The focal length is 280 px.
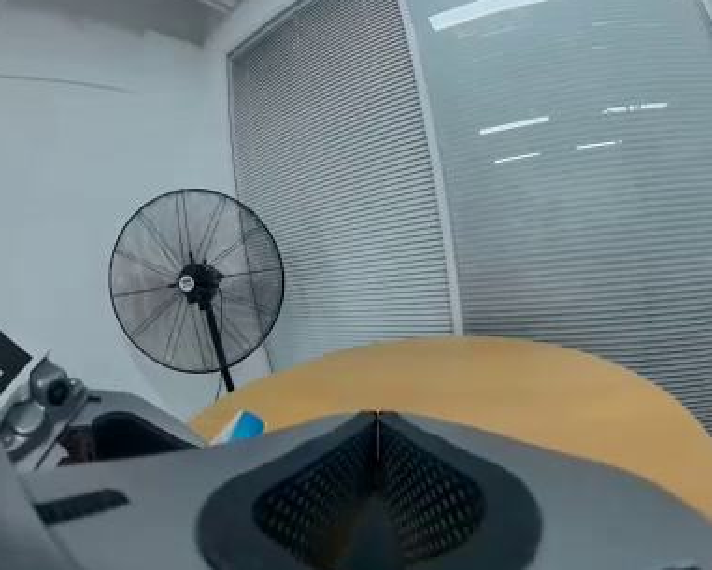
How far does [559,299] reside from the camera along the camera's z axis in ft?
2.34

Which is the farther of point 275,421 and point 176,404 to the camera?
point 176,404

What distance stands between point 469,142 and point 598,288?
587 millimetres

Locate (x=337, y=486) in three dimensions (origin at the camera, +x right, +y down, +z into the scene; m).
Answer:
(-0.008, 0.068, 0.084)

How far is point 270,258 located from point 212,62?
4.346 feet

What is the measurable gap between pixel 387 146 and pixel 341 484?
1.00m

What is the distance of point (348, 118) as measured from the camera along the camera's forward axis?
3.196ft

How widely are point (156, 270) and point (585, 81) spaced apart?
1578 millimetres

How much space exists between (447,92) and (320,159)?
1.783 feet

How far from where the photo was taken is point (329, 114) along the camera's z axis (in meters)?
1.01

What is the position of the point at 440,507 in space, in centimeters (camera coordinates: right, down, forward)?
(2.3, 6.6, 6.8)

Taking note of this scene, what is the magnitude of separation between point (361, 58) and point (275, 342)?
1.35 m

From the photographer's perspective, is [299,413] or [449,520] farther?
[299,413]

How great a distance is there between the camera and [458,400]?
1.625ft

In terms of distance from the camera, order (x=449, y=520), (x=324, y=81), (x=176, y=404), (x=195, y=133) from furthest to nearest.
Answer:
(x=195, y=133), (x=176, y=404), (x=324, y=81), (x=449, y=520)

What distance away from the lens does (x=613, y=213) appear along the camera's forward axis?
1.910 feet

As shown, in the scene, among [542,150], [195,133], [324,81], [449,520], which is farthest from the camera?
[195,133]

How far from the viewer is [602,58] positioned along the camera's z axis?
48.6 centimetres

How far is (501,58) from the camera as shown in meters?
0.65

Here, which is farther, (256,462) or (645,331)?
(645,331)

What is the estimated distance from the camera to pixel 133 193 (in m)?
1.12

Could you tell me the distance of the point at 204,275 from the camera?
1.04 meters

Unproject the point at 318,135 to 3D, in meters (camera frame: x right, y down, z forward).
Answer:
(-0.159, -0.602, 1.060)
